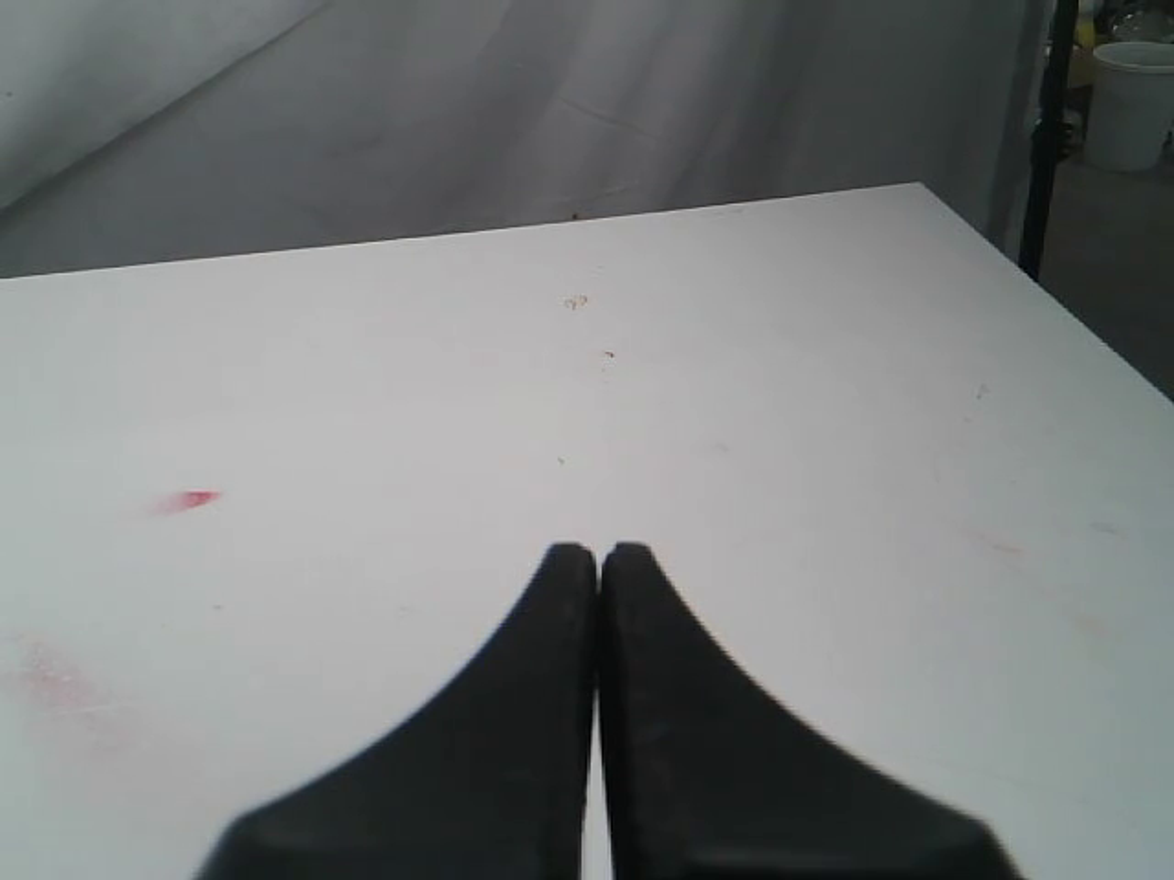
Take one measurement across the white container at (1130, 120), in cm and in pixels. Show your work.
Real size ~ 33.9 cm
Edge pixels: (1125, 169), (1138, 43)
Apparent size = sqrt((1138 - 1125)**2 + (169 - 43)**2) = 127 px
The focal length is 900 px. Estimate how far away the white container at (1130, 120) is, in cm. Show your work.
Distance from the camera = focal length * real size / apparent size = 900 * 33.9 / 127 = 240.2 cm
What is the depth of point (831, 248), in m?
0.610
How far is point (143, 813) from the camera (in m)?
0.296
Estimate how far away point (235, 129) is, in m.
0.893
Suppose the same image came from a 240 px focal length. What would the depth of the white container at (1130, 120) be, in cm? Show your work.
Distance from the camera = focal length * real size / apparent size = 240 * 33.9 / 127 = 64.1 cm
